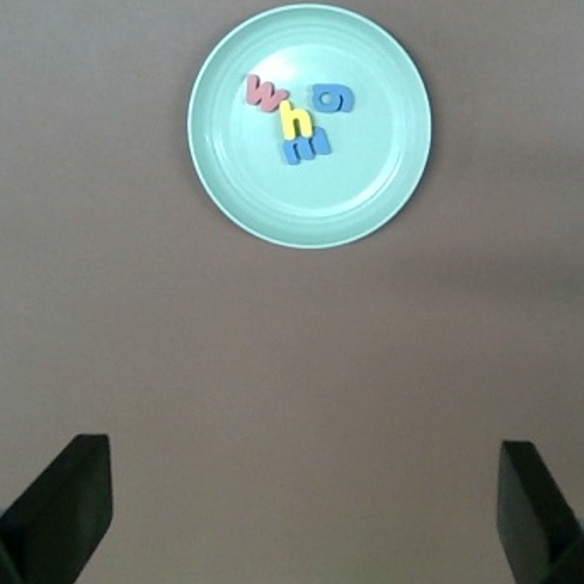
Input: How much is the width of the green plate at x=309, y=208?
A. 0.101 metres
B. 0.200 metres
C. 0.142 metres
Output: B
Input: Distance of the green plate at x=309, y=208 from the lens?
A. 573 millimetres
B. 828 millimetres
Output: A
